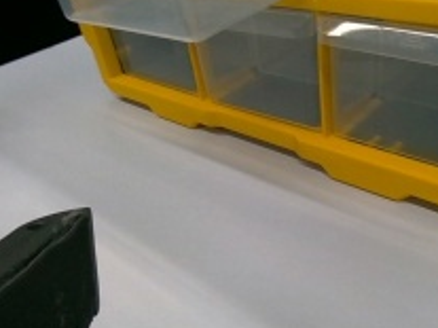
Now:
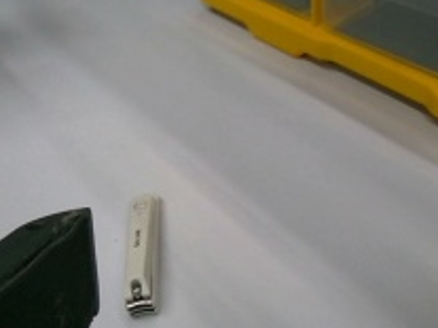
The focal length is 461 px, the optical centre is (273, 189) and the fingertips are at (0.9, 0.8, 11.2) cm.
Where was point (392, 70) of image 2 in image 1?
[264, 126]
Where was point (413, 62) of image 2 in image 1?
[280, 117]
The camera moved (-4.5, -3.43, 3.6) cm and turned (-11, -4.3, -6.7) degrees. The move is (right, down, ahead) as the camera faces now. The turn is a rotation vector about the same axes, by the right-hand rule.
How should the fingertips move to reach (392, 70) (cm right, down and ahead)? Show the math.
In image 1: (264, 126)
Lens distortion: small
Corrected for the turn = (264, 126) rotated by (11, 4.3, 6.7) degrees = (312, 34)
Shift in x = 312 - 392 = -80 px
Pixels from centre = 312 - 273 = 39 px
Depth = (focal length * move right - pixels from centre * move ahead) / shift = (461 * (-4.5) - 39 * 3.6) / (-80) = (-2074.5 - 140.4) / (-80) = -2214.9 / (-80) = 27.7 cm
Right of the camera = (x - centre x) * depth / focal length = (392 - 273) * 27.7 / 461 = 7.2 cm
Down from the camera = (y - centre y) * depth / focal length = (70 - 189) * 27.7 / 461 = -7.2 cm
Offset = (right, down, depth) - fingertips = (7.2, -7.2, 27.7) - (0.9, 0.8, 11.2) = (6.3, -8.0, 16.5) cm
Between the fingers? no
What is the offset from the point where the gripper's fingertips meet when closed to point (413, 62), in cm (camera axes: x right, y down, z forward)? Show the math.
In image 1: (280, 117)
Lens distortion: small
Corrected for the turn = (280, 117) rotated by (11, 4.3, 6.7) degrees = (330, 25)
Shift in x = 330 - 413 = -83 px
Pixels from centre = 330 - 273 = 57 px
Depth = (focal length * move right - pixels from centre * move ahead) / shift = (461 * (-4.5) - 57 * 3.6) / (-83) = (-2074.5 - 205.2) / (-83) = -2279.7 / (-83) = 27.5 cm
Right of the camera = (x - centre x) * depth / focal length = (413 - 273) * 27.5 / 461 = 8.4 cm
Down from the camera = (y - centre y) * depth / focal length = (62 - 189) * 27.5 / 461 = -7.6 cm
Offset = (right, down, depth) - fingertips = (8.4, -7.6, 27.5) - (0.9, 0.8, 11.2) = (7.5, -8.4, 16.3) cm
Between the fingers? no
